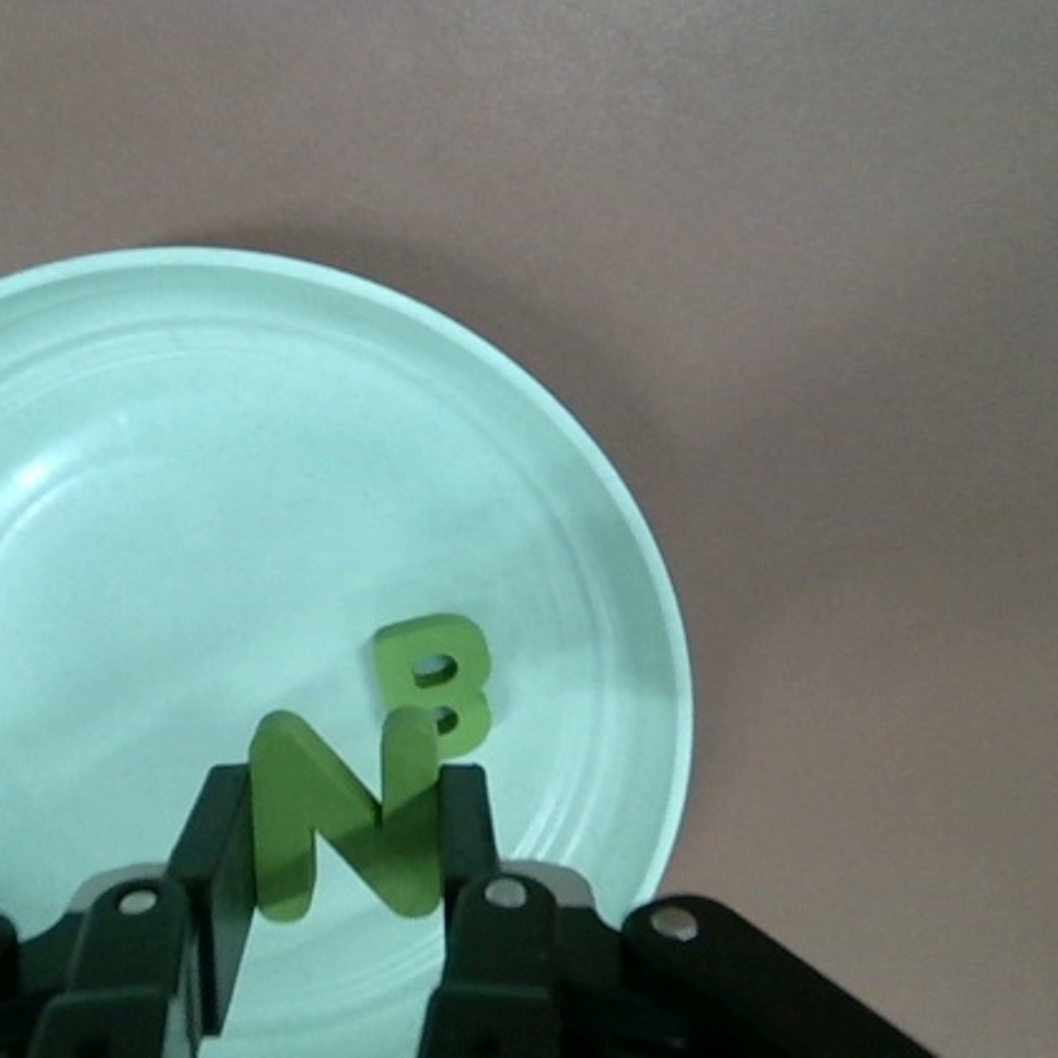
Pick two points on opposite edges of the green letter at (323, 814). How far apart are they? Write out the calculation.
True size ≈ 2.7 cm
Edges: (251, 817), (435, 811)
Apparent size = √((435 − 251)² + (817 − 811)²) = 184 px
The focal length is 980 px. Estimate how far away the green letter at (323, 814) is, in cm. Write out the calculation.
Distance from the camera = focal length × true size ÷ apparent size = 980 × 2.7 ÷ 184 = 14.4 cm
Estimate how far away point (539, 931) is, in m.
0.11
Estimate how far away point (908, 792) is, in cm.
23.5
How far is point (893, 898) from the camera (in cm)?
24.1
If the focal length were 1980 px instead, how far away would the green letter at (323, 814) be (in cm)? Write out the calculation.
Distance from the camera = focal length × true size ÷ apparent size = 1980 × 2.7 ÷ 184 = 29.1 cm
